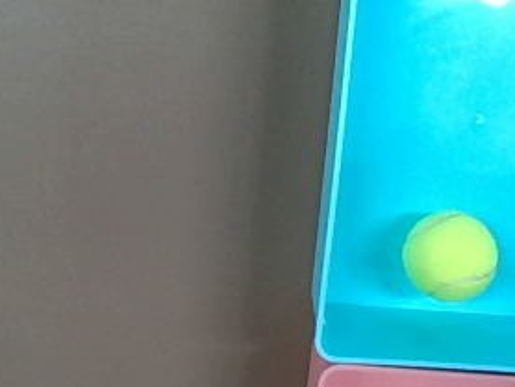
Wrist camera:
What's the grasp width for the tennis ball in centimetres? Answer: Around 6.4 cm
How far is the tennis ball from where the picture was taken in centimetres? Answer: Around 49.6 cm
